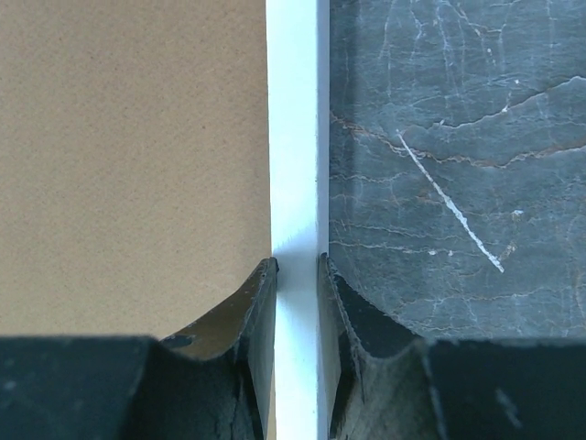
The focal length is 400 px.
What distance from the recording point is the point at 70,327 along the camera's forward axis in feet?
0.637

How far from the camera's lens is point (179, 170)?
16.9cm

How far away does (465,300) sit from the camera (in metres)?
0.160

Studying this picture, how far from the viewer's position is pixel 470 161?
15.0 cm

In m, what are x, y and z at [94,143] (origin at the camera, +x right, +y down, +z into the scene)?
(-0.086, -0.033, 0.173)

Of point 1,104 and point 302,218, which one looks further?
point 1,104

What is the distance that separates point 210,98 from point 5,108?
0.098 meters

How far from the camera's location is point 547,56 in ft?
0.450

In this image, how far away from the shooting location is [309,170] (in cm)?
15.2

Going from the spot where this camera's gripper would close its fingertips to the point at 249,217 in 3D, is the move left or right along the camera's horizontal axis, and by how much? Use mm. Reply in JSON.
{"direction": "left", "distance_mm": 20}

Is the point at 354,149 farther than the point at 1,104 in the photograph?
No

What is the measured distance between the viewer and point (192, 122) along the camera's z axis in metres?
0.164

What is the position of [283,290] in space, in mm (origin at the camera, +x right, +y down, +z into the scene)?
(-4, 28, 160)

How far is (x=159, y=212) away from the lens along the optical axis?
174mm

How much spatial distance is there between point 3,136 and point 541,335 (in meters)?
0.249

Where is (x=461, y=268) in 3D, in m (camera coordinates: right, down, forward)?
(0.068, 0.019, 0.158)

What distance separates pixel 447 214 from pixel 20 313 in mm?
207

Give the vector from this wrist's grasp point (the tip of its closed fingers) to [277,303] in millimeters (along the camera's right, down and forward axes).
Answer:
(-8, 17, 11)

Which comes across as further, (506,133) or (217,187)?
(217,187)

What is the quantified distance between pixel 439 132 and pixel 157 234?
125mm

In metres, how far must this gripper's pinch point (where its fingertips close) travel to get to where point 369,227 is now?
0.036

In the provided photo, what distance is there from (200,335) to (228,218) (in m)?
0.096

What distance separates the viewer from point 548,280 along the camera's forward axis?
15.1 centimetres

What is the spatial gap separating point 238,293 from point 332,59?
0.100 meters

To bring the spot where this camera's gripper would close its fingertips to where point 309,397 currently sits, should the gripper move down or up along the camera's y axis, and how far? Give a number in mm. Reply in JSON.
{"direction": "down", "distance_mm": 58}
